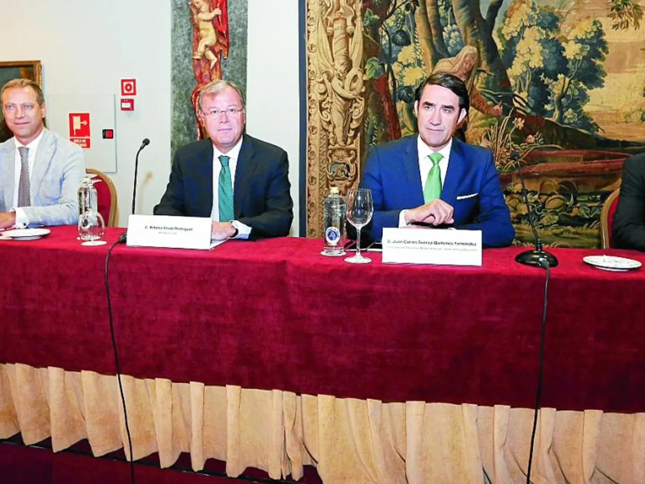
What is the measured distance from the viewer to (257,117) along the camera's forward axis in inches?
148

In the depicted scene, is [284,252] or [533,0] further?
[533,0]

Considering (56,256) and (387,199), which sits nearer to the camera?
(56,256)

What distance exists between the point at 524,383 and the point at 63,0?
4245 millimetres

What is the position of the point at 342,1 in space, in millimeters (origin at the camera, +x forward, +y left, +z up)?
(3416, -136, 1563)

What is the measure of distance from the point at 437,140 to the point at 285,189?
743 millimetres

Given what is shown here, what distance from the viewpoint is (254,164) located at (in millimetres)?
2470

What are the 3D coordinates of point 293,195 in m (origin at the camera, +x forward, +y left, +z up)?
(3.76, 0.20, 0.33)

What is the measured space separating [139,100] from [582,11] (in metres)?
3.06

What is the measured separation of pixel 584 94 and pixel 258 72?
214 cm

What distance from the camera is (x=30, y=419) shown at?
1.93 m

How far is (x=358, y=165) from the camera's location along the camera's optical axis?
3544mm

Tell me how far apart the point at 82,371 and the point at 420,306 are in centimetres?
115

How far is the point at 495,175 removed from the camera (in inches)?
88.0

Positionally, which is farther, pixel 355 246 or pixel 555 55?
pixel 555 55

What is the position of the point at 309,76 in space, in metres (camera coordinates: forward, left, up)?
(3.57, 0.08, 1.12)

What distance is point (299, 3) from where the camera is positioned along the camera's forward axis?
3.53 meters

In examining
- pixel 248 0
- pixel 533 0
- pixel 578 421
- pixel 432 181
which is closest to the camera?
pixel 578 421

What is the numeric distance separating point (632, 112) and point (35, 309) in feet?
10.6

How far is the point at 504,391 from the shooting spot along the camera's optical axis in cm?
150

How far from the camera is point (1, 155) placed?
275 centimetres

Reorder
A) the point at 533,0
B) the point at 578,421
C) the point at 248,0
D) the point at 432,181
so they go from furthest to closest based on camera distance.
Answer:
the point at 248,0 > the point at 533,0 > the point at 432,181 > the point at 578,421

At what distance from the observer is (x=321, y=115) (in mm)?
3572
